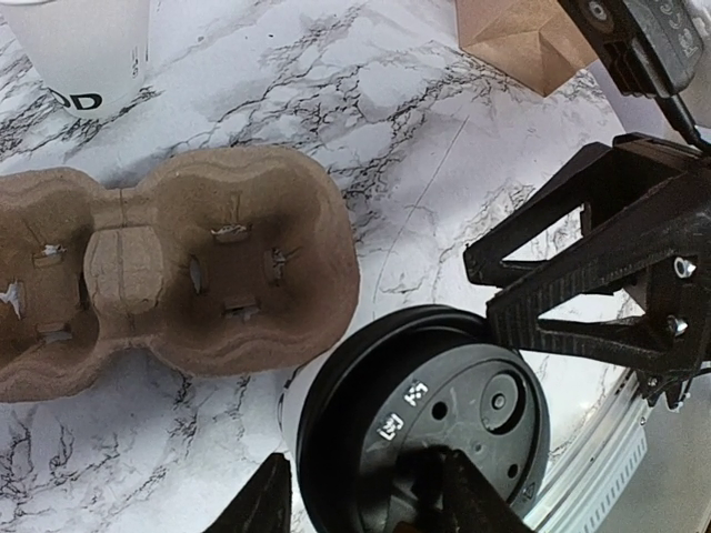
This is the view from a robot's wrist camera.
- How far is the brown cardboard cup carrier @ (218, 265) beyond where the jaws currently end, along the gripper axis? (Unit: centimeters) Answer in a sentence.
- Projected onto the approach axis, the distance from the fingertips to the brown cardboard cup carrier @ (218, 265) comes to 11.4 cm.
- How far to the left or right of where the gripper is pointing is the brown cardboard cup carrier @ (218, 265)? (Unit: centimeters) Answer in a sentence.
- Taken left-right from the claw, the brown cardboard cup carrier @ (218, 265) is located 7.9 cm left.
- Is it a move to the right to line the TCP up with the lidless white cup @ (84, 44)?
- No
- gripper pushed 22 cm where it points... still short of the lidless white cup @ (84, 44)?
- No
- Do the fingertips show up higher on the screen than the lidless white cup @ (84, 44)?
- No.
